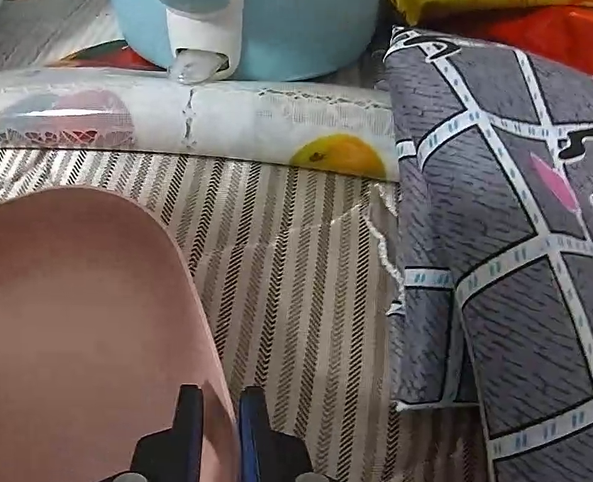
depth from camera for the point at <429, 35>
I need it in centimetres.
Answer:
14.7
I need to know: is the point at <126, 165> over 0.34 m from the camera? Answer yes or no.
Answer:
No
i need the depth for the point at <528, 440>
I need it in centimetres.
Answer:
8.8
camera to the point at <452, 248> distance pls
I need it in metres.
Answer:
0.119
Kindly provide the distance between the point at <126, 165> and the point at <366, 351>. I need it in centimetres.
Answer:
12.5
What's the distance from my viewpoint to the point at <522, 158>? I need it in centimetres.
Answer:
11.8
